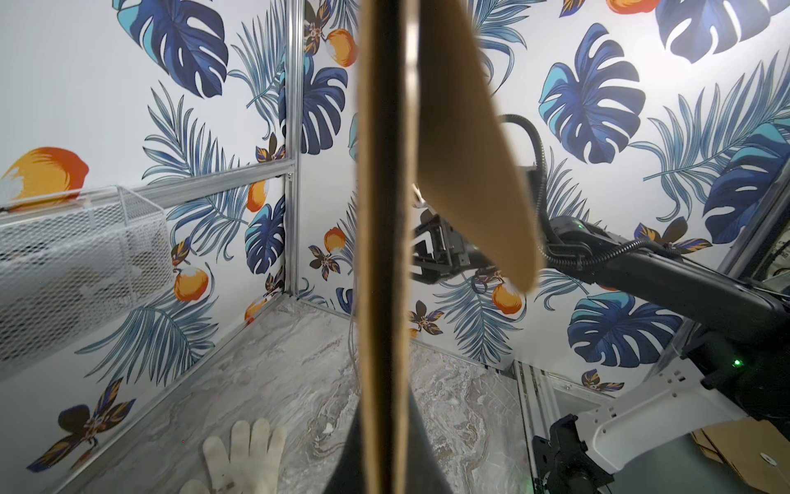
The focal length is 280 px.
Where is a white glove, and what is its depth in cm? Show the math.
Position in the image: (248, 474)
Endpoints: (205, 456), (281, 456)
Apparent span = 281 - 205 = 76 px
Real span ≈ 12.6 cm
Depth = focal length × real span / apparent span = 280 × 12.6 / 76 = 46.4 cm
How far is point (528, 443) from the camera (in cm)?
59.3
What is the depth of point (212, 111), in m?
0.531
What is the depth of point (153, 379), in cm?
53.7
